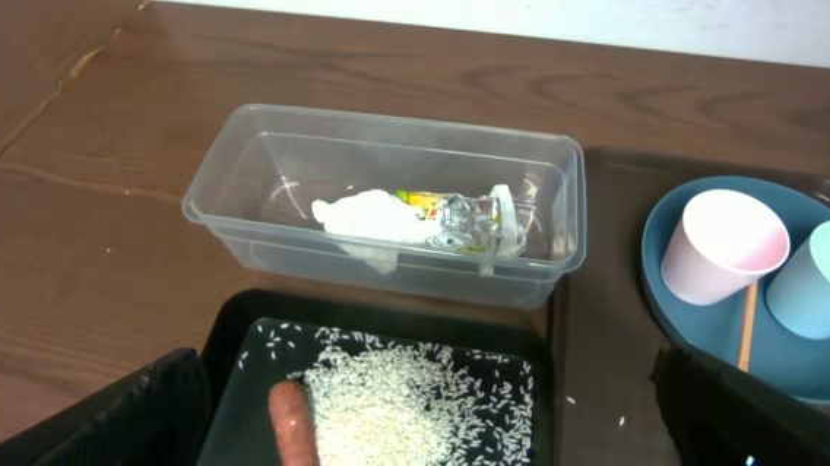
> Is the pixel column number of the pink cup lower than that of the image's centre column?
no
> If a pan meant to centre the pink cup went the wrong way, which edge of the view would the pink cup drift toward, left or right?
right
